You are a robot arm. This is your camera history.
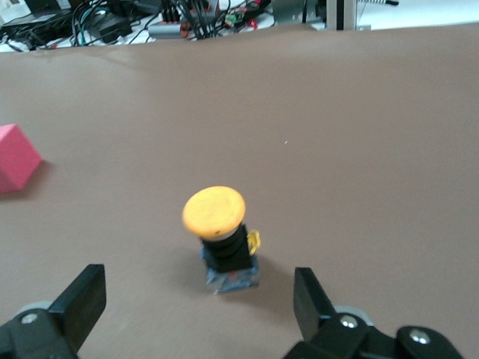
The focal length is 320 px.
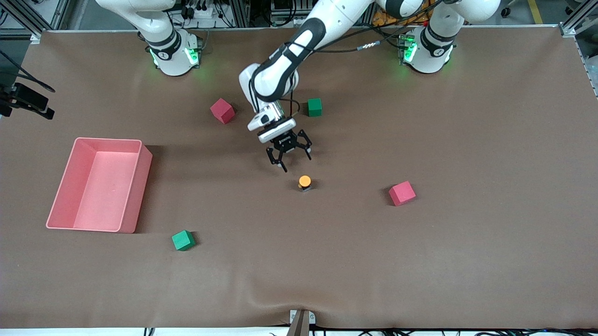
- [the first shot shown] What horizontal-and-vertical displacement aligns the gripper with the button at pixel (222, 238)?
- 0.5 inches to the right, 0.6 inches up
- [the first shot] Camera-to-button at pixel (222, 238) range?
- 7.5 inches
